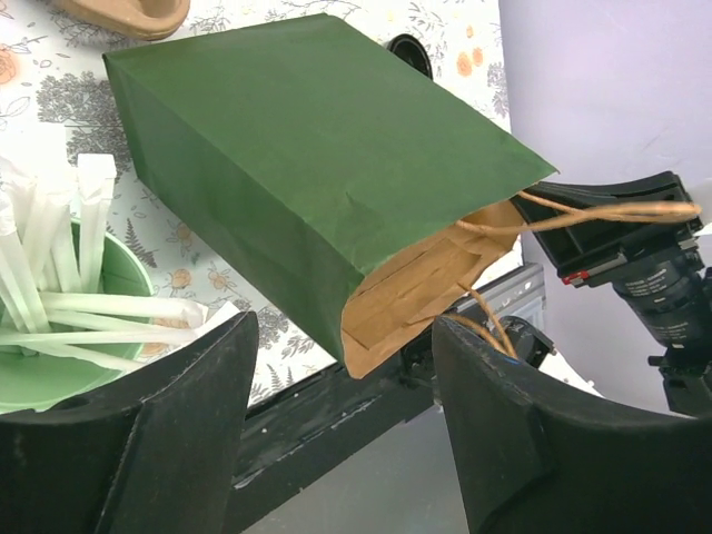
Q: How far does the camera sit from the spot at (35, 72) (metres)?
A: Approximately 0.332 m
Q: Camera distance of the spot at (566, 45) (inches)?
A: Approximately 26.8 in
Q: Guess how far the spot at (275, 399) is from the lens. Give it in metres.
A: Approximately 0.491 m
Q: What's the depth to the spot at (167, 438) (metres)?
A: Approximately 0.077 m
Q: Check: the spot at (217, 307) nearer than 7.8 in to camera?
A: No
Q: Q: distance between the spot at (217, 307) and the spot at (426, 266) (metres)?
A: Approximately 0.215 m
